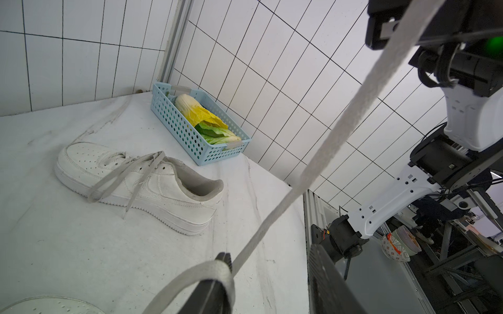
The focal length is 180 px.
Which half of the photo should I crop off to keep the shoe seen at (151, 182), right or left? right
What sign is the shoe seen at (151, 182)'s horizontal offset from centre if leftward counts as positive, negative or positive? positive
